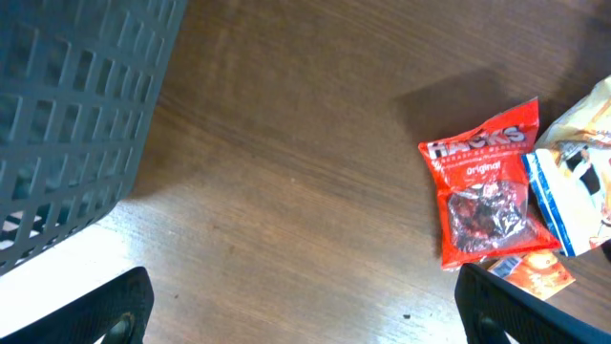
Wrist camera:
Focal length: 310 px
If the wrist turned the camera toward the grey basket @ 86,48, would it be turning left or right?
Left
Hit the grey basket @ 86,48 sideways toward the nearest side edge of the frame. Which way is that, right or left?
Left
